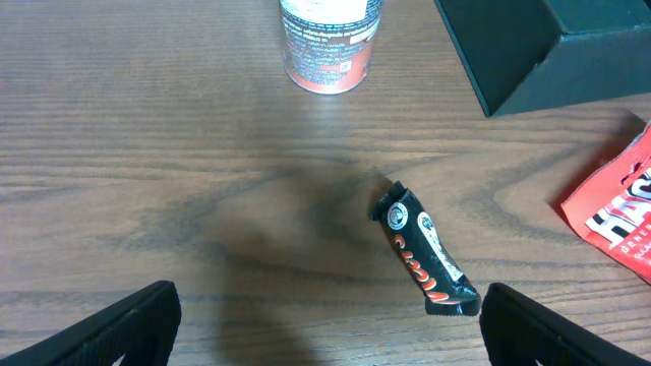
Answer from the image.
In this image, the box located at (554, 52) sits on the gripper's right.
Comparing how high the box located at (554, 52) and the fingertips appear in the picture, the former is higher.
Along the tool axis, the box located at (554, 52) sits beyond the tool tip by 13 centimeters.
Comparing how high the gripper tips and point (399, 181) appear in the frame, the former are lower.
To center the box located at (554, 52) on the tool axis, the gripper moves 13 centimeters right and 6 centimeters up.
